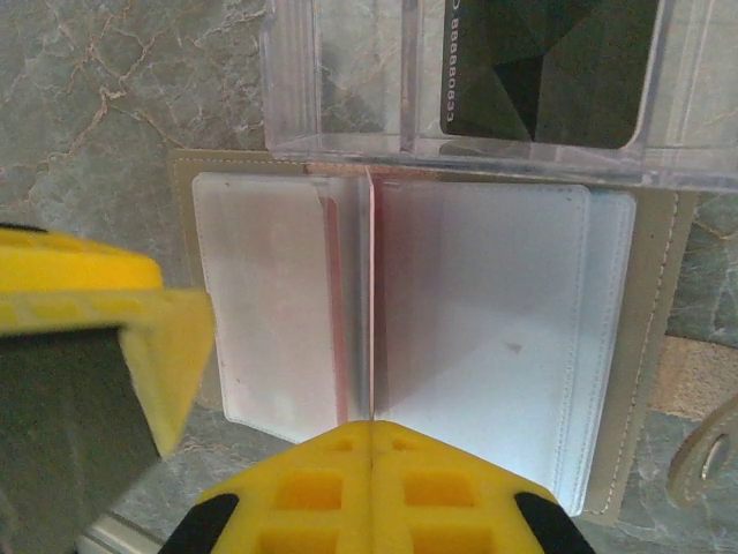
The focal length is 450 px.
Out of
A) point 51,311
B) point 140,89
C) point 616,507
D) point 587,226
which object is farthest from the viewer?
point 140,89

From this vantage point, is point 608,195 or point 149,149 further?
point 149,149

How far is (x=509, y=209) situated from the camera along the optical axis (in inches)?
4.62

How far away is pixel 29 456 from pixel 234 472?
0.143 meters

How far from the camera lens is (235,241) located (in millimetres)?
161

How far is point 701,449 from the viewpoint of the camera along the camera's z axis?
11.8 centimetres

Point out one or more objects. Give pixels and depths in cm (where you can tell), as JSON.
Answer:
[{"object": "card holder", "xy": [484, 346], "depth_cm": 12.9}, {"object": "table", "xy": [115, 92], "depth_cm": 16.9}, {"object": "dark card", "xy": [542, 69]}, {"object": "clear rack", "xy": [346, 81]}]

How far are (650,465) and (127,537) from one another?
30.4 centimetres

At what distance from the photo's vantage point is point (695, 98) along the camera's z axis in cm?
9.7

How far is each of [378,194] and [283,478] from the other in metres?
0.083

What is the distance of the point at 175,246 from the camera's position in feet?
0.592

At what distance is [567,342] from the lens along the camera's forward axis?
122mm

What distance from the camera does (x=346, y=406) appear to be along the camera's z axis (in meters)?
0.153

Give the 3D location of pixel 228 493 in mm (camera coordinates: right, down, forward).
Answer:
(-21, 32, 64)

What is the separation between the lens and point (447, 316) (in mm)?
131

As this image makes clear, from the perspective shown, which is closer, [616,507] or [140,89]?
[616,507]

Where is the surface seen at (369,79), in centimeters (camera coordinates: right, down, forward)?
(-0.1, -5.4, 12.6)
